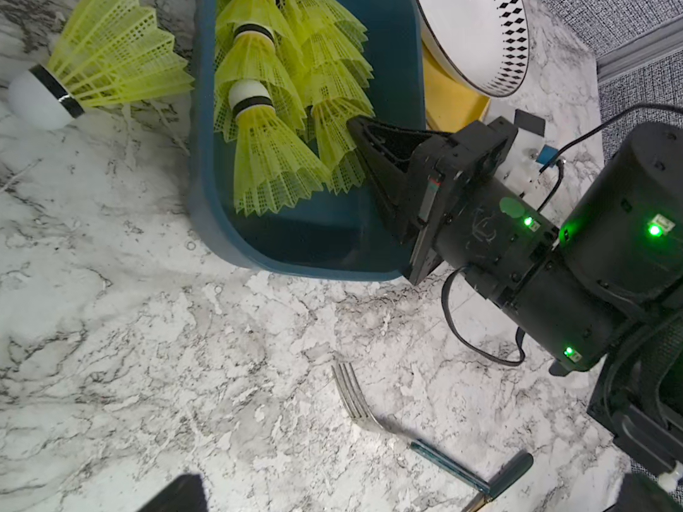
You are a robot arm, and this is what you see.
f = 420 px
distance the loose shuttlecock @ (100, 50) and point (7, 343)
5.5 in
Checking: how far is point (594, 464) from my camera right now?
21.1 in
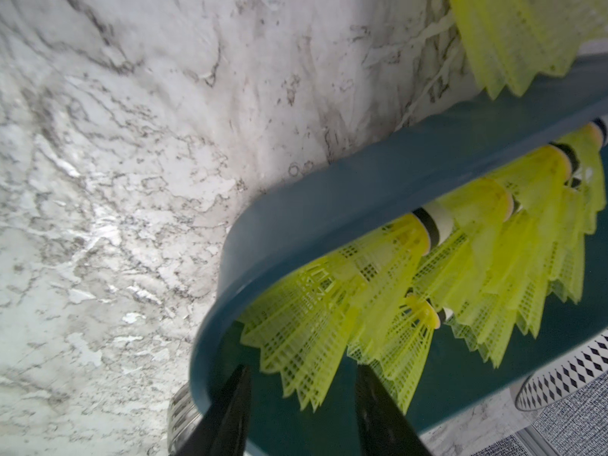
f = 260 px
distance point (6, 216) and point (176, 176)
2.5 in
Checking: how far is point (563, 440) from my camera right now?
20.6 in
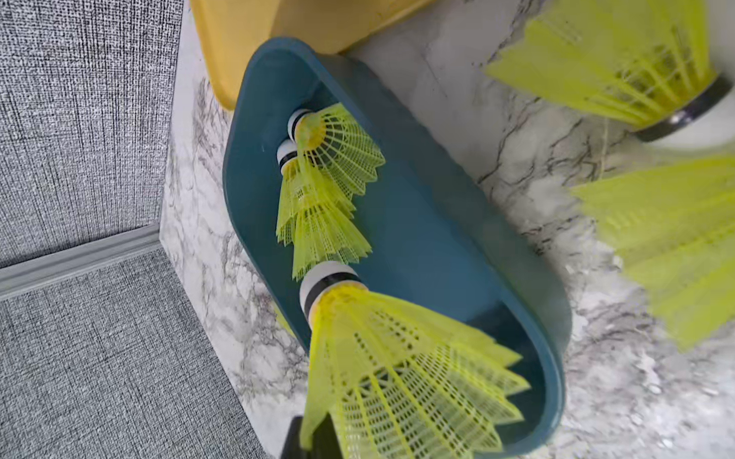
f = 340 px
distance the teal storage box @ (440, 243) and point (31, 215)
26.5 in
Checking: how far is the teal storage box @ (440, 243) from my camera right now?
9.2 in
